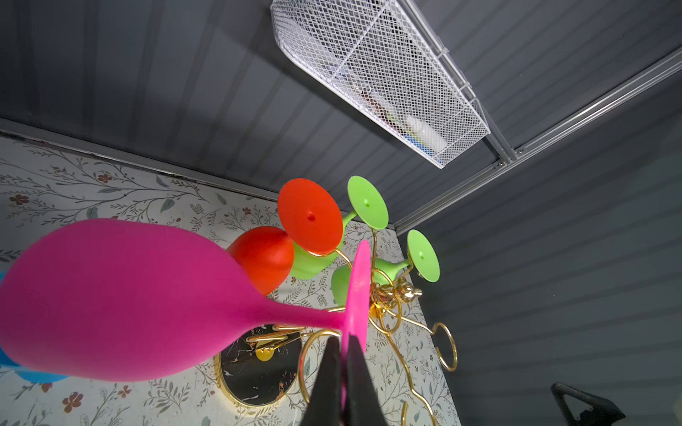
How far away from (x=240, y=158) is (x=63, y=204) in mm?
280

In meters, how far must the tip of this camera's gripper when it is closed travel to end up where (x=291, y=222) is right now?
0.132

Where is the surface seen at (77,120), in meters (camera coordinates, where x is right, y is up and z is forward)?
(-0.434, 0.142, 0.392)

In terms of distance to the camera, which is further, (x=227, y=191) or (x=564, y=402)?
(x=227, y=191)

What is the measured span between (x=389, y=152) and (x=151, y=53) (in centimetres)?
49.8

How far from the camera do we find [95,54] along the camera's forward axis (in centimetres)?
32.6

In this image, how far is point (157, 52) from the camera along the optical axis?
13.33 inches

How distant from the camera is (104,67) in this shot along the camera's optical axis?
1.116 ft

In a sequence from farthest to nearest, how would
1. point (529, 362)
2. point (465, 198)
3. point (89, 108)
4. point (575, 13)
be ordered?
point (465, 198), point (529, 362), point (575, 13), point (89, 108)

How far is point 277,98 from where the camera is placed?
0.436m

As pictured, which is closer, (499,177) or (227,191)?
(227,191)

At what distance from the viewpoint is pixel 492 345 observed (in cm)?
72.2

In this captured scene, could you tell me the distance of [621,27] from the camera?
46.1cm

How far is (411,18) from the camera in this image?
13.74 inches

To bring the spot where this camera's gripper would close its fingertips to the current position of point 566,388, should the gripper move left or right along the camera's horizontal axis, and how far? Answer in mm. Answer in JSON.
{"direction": "right", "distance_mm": 304}

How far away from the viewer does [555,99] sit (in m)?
0.592

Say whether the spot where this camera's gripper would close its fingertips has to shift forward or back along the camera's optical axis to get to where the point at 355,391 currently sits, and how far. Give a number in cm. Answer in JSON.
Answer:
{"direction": "back", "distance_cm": 2.8}

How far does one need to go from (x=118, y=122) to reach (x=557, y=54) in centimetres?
83.7

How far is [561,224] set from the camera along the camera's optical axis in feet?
2.149

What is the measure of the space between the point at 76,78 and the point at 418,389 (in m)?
0.910

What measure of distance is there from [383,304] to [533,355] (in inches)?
26.49

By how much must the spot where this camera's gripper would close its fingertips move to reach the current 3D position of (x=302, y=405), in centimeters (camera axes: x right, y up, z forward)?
(-7.0, -27.8, 34.2)

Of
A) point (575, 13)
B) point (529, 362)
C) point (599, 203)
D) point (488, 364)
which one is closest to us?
point (575, 13)

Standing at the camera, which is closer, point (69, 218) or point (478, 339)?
point (69, 218)

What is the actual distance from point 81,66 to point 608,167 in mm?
1083

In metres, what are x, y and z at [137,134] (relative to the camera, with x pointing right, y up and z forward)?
(-0.372, 0.135, 0.435)

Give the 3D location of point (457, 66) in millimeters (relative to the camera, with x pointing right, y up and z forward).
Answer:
(222, 264, 458)
